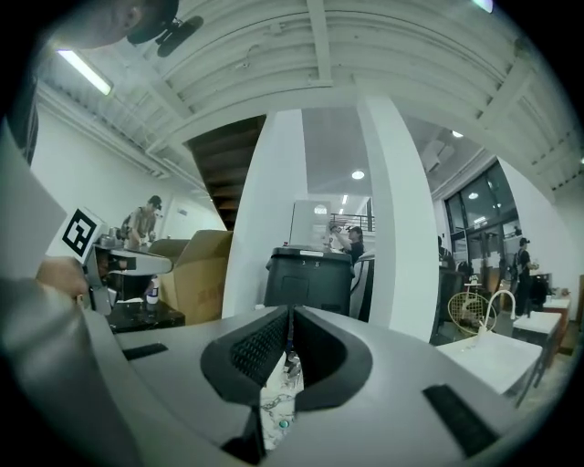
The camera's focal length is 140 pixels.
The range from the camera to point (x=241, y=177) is 1857mm.
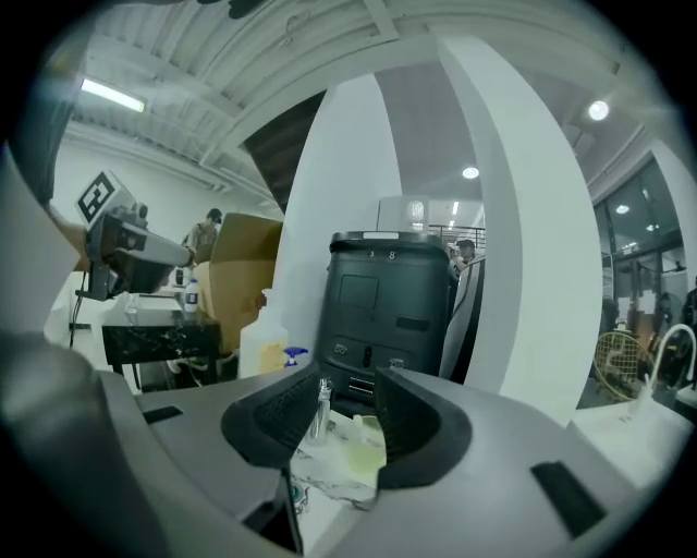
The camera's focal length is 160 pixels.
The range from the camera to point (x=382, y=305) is 608mm.
